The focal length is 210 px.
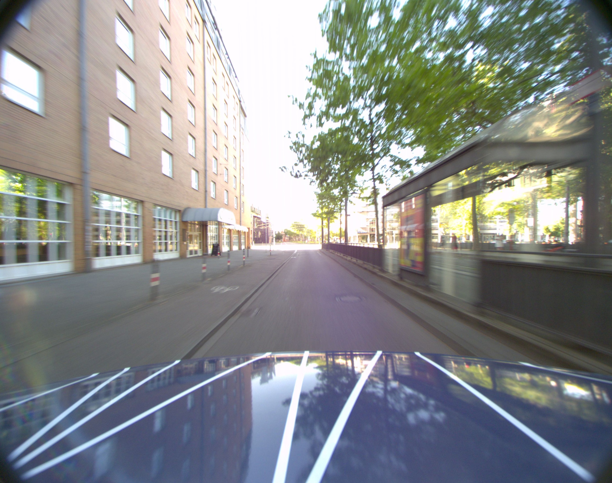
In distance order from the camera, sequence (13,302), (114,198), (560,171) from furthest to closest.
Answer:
1. (114,198)
2. (13,302)
3. (560,171)

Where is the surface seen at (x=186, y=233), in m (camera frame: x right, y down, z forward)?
(-9.77, -0.88, 17.34)

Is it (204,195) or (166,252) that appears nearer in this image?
(166,252)

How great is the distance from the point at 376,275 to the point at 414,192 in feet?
11.4

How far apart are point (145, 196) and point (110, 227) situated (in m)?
2.92

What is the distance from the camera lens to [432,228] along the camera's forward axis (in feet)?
14.8

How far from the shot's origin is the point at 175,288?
733 cm

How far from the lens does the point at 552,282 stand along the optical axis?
2.21m

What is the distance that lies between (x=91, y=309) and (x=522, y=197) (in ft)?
158

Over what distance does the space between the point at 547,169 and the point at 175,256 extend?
18.9 m

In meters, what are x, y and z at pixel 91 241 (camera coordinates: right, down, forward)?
(-9.65, -0.12, 9.59)

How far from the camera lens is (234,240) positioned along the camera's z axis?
3004 cm

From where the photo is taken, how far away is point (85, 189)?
920 centimetres

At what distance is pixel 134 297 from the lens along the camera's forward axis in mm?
6103

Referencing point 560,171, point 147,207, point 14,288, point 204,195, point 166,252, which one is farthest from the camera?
point 204,195

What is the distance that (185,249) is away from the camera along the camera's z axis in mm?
17243

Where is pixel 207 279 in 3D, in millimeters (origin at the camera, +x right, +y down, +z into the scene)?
(-4224, 1501, 9119)

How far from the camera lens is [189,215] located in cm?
1670

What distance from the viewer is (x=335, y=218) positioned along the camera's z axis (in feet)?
109

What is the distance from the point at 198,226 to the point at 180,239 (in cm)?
351

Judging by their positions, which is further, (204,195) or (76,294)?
(204,195)

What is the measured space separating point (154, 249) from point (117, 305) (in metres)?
10.2

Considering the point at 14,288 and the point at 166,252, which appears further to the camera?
the point at 166,252
